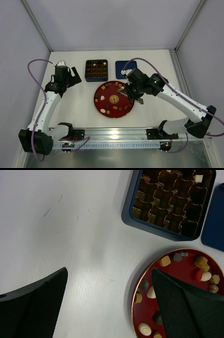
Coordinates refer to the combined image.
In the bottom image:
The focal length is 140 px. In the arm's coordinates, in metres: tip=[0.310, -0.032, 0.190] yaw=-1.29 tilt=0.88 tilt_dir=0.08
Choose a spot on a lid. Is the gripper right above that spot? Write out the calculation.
Lid: at (215, 222)
Going straight down, the gripper lands at: (91, 261)
Gap right in the picture ≈ 0.361 m
Gap up in the picture ≈ 0.109 m
Picture right, in the arm's axes = (cos(yaw), sin(yaw)) = (cos(-1.29), sin(-1.29)) = (0.277, -0.961)
Picture up, in the arm's axes = (-sin(yaw), cos(yaw)) = (0.961, 0.277)
Move = gap right · picture right + gap up · picture up = 0.361 · (0.277, -0.961) + 0.109 · (0.961, 0.277) = (0.205, -0.317) m
Target = tip + move = (0.310, -0.032) + (0.205, -0.317) = (0.515, -0.349) m
Distance to move = √(0.205² + (-0.317)²) = 0.378 m
Lined up (within 0.02 m)? 0.378 ≥ 0.02, so no
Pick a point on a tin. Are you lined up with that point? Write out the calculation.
Tin: at (154, 229)
Going straight down, the gripper lands at: (91, 261)
Gap right in the picture ≈ 0.135 m
Gap up in the picture ≈ 0.071 m
Picture right, in the arm's axes = (cos(yaw), sin(yaw)) = (cos(-1.29), sin(-1.29)) = (0.277, -0.961)
Picture up, in the arm's axes = (-sin(yaw), cos(yaw)) = (0.961, 0.277)
Move = gap right · picture right + gap up · picture up = 0.135 · (0.277, -0.961) + 0.071 · (0.961, 0.277) = (0.106, -0.110) m
Target = tip + move = (0.310, -0.032) + (0.106, -0.110) = (0.416, -0.142) m
Distance to move = √(0.106² + (-0.110)²) = 0.153 m
Lined up (within 0.02 m)? 0.153 ≥ 0.02, so no
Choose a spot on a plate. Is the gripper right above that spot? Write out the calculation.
Plate: at (189, 264)
Going straight down, the gripper lands at: (91, 261)
Gap right in the picture ≈ 0.272 m
Gap up in the picture ≈ -0.014 m
Picture right, in the arm's axes = (cos(yaw), sin(yaw)) = (cos(-1.29), sin(-1.29)) = (0.277, -0.961)
Picture up, in the arm's axes = (-sin(yaw), cos(yaw)) = (0.961, 0.277)
Move = gap right · picture right + gap up · picture up = 0.272 · (0.277, -0.961) + (-0.014) · (0.961, 0.277) = (0.062, -0.265) m
Target = tip + move = (0.310, -0.032) + (0.062, -0.265) = (0.372, -0.297) m
Distance to move = √(0.062² + (-0.265)²) = 0.272 m
Lined up (within 0.02 m)? 0.272 ≥ 0.02, so no
